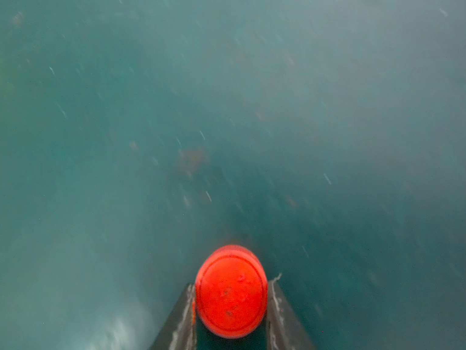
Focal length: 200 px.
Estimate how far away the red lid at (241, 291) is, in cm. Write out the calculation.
Real span ≈ 2.9 cm
Endpoints: (196, 291), (267, 291)
Apparent span = 267 - 196 = 71 px
Depth = focal length · real span / apparent span = 200 · 2.9 / 71 = 8.2 cm
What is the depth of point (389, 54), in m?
0.122
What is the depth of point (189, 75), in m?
0.127
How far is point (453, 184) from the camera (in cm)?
10.5
